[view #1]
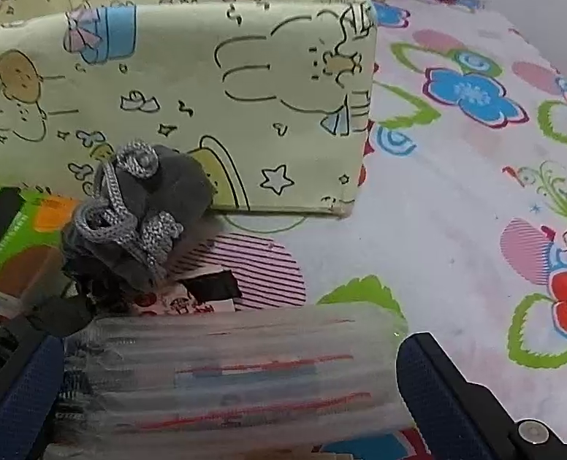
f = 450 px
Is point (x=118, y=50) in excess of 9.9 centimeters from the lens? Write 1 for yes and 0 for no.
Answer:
1
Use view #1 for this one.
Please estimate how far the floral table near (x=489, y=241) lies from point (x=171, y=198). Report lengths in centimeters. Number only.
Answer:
14.7
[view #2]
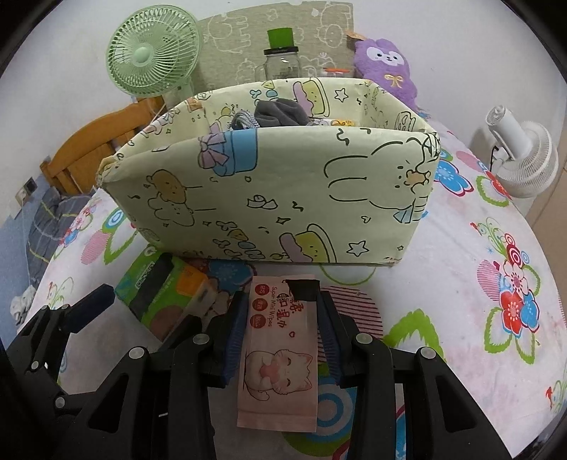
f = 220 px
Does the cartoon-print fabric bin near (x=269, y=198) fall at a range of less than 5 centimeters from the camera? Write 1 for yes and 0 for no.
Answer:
0
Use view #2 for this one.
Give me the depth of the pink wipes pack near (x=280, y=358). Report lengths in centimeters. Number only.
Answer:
10.0
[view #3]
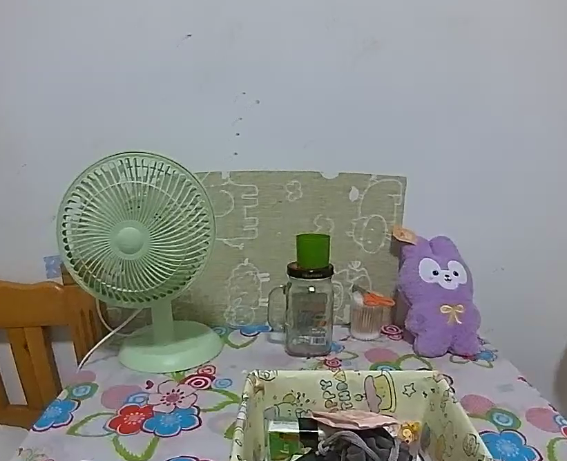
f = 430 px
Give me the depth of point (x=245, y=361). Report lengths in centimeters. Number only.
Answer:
63.3
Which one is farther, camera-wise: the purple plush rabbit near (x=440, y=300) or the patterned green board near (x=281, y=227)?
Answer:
patterned green board
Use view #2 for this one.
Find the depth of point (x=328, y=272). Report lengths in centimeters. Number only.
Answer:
14.6
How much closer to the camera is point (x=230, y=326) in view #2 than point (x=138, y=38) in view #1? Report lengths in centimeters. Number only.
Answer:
5.3
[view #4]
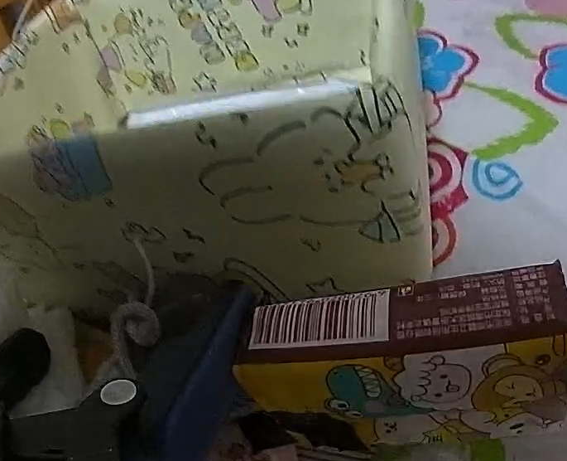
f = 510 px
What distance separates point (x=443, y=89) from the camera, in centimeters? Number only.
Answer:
26.0
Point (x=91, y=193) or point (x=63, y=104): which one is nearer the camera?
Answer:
point (x=91, y=193)
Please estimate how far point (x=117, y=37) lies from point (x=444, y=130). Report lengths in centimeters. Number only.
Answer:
19.0
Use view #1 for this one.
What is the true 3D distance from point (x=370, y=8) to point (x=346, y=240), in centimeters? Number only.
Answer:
9.9
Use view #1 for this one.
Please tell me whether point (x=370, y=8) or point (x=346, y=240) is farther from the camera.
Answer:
point (x=346, y=240)
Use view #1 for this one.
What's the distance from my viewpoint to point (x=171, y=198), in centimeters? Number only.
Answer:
14.8
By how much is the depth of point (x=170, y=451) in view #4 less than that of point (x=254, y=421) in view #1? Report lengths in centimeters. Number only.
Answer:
3.6
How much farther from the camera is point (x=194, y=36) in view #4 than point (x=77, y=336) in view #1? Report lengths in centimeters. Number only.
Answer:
14.3
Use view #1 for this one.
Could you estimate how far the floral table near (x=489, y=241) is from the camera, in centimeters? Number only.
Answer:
19.9
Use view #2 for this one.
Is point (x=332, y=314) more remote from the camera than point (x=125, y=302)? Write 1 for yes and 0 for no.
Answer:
0
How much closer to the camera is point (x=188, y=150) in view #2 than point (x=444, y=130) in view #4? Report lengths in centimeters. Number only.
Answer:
15.9
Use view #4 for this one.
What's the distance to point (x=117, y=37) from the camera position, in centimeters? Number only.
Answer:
27.0
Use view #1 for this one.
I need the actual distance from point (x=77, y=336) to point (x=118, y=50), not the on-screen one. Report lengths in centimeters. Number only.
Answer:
9.9
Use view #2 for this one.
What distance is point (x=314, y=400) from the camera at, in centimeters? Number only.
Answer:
8.7
